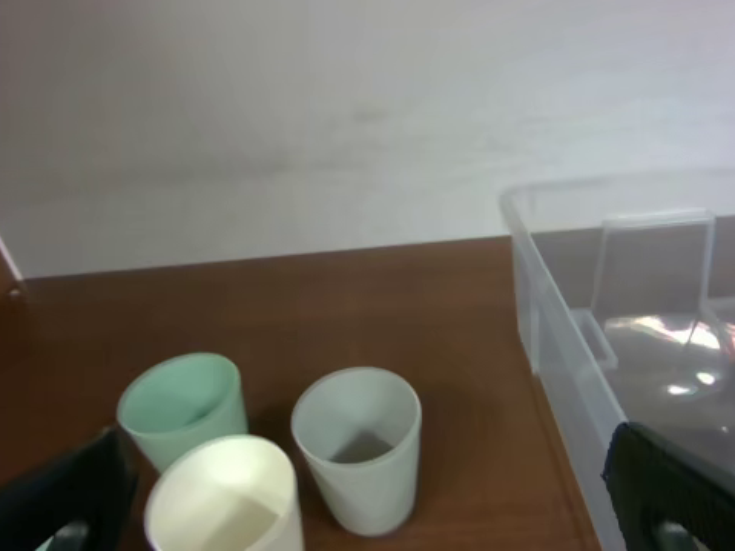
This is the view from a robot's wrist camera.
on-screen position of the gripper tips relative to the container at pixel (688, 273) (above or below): Below
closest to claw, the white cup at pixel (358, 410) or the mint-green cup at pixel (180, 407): The white cup
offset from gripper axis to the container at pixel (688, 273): Right 28.1 cm and down 12.0 cm
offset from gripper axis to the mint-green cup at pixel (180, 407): Left 14.4 cm and down 17.9 cm
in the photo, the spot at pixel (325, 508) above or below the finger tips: Below
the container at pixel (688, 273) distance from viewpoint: 44.1 cm
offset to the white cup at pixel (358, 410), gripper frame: Left 1.0 cm, down 15.9 cm and forward 19.3 cm
